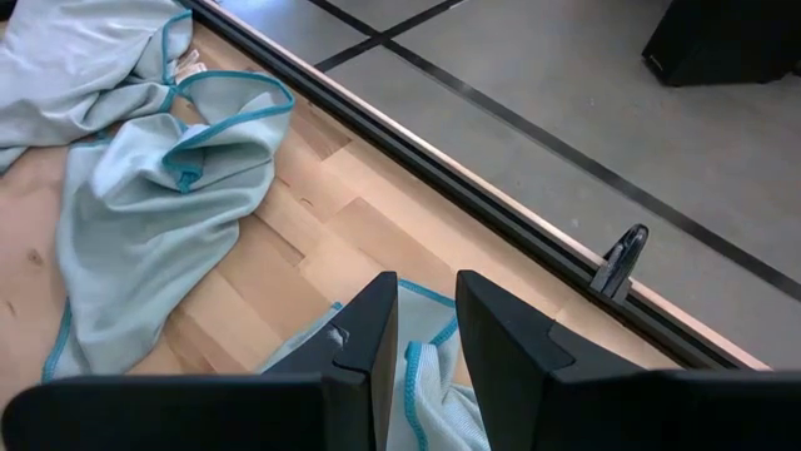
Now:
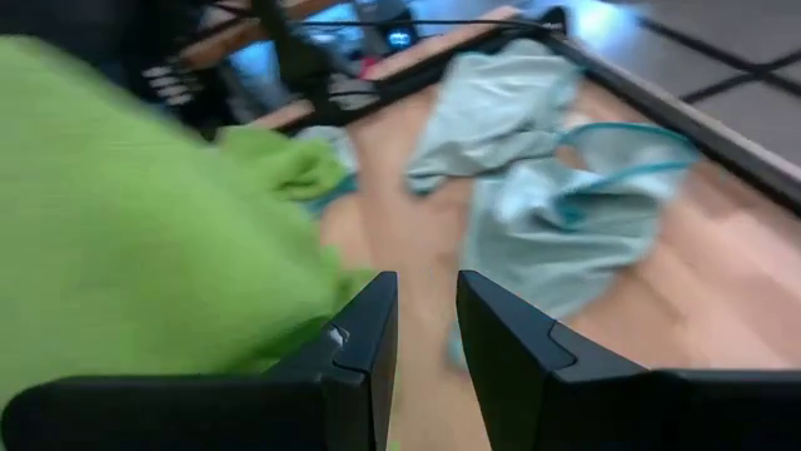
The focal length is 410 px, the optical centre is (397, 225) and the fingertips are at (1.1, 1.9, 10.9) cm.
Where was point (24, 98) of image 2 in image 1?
out of view
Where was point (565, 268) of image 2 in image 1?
[184, 233]
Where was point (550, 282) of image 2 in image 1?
[168, 252]
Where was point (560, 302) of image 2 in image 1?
[188, 270]
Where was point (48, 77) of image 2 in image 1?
out of view
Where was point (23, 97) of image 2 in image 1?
out of view
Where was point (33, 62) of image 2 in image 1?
out of view
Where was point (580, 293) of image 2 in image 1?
[209, 255]
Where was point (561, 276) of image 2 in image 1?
[180, 242]
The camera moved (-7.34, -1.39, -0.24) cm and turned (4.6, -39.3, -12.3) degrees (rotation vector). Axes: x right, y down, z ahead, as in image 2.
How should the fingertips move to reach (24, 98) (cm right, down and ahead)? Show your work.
Match in image 1: out of view, so can't triangulate
Depth ≈ 10.7 cm
Right of the camera ≈ -9.9 cm
Down from the camera ≈ -3.4 cm
From the fingertips = (right, down, depth) - fingertips = (-9.9, -3.4, 10.7) - (1.1, 1.9, 10.9) = (-11.0, -5.3, -0.2) cm
Between the fingers? no
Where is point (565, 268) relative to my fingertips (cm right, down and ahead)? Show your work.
Match in image 1: (184, 233)
Lens distortion: small
Corrected for the turn = (184, 233) rotated by (-4.6, 39.3, 12.3) degrees = (480, 253)
Parallax in x = 480 - 565 = -85 px
Pixels from centre = 480 - 397 = 83 px
Depth = (focal length × move right - pixels from centre × move ahead) / parallax = (410 × (-7.34) - 83 × (-0.24)) / (-85) = (-3009.4 - (-19.92)) / (-85) = -2989.48 / (-85) = 35.2 cm
Right of the camera = (x - centre x) × depth / focal length = (565 - 397) × 35.2 / 410 = 14.4 cm
Down from the camera = (y - centre y) × depth / focal length = (268 - 225) × 35.2 / 410 = 3.7 cm
From the fingertips = (right, down, depth) - fingertips = (14.4, 3.7, 35.2) - (1.1, 1.9, 10.9) = (13.3, 1.8, 24.3) cm
Between the fingers? no
